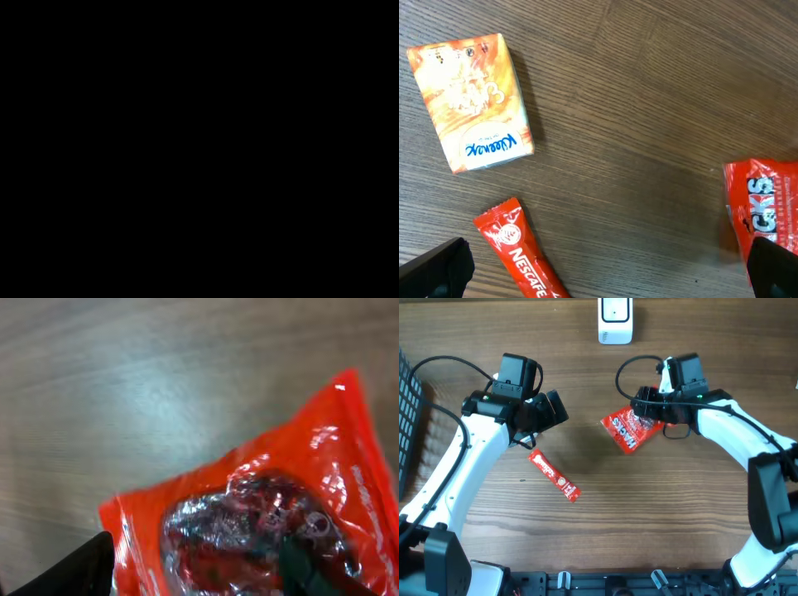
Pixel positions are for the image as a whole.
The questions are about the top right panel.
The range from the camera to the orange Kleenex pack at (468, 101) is 16.0 cm.
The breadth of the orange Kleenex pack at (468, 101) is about 5.2 cm.
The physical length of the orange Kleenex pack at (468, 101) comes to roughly 7.4 cm.
